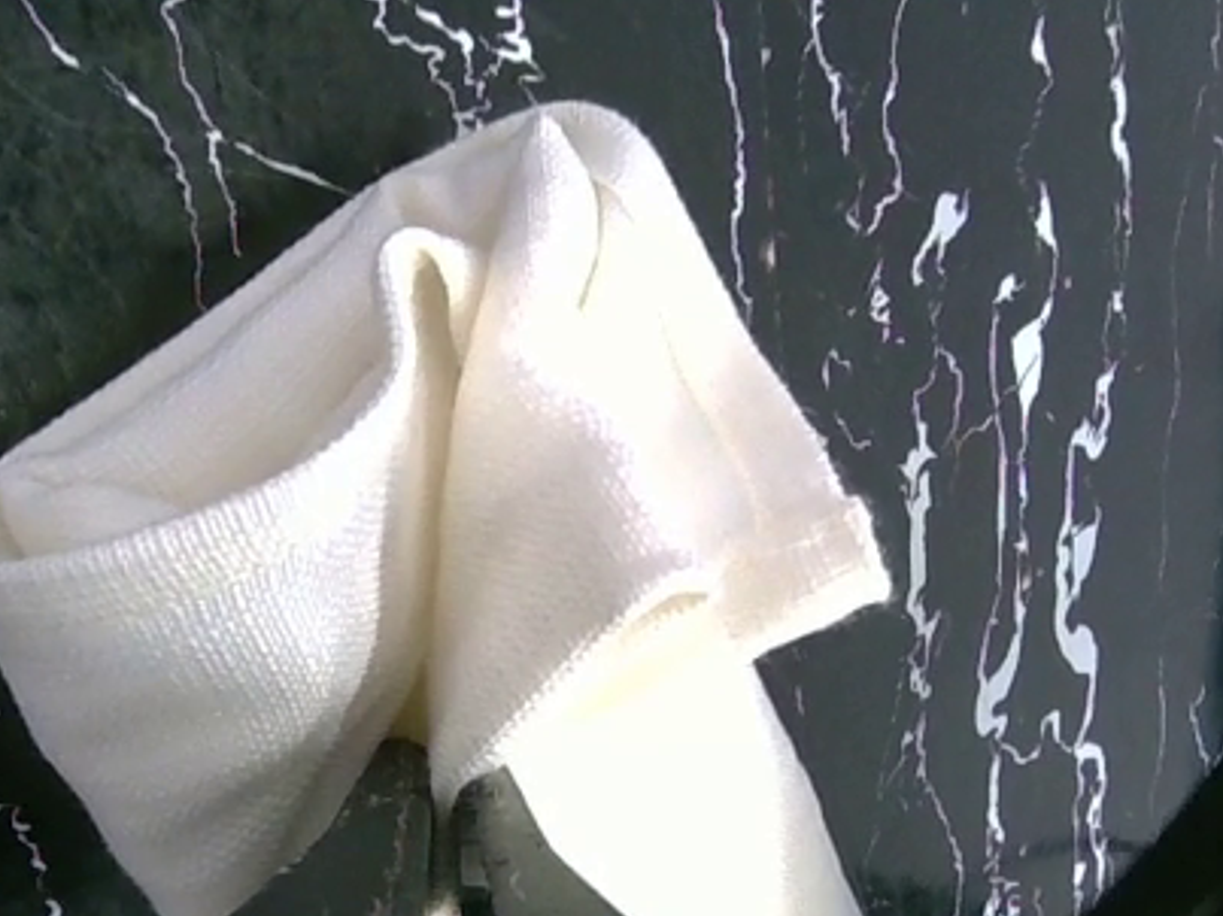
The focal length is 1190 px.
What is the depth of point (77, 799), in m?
0.130
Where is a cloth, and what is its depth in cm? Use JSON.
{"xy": [474, 486], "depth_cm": 11.8}
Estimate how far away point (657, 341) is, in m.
0.129
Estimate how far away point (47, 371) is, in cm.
11.9
